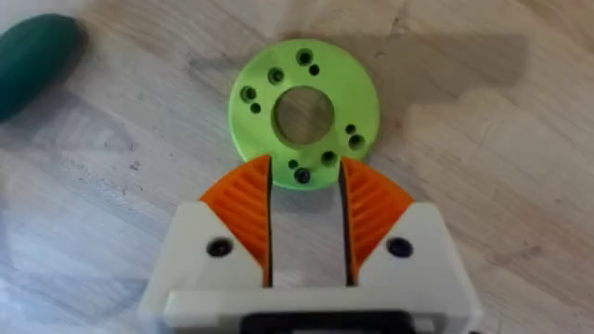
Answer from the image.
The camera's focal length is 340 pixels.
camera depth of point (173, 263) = 13.7 cm
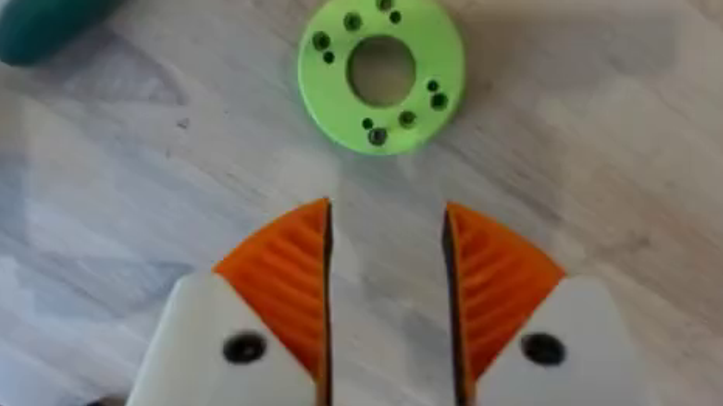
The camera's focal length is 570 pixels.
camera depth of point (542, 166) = 33.1 cm
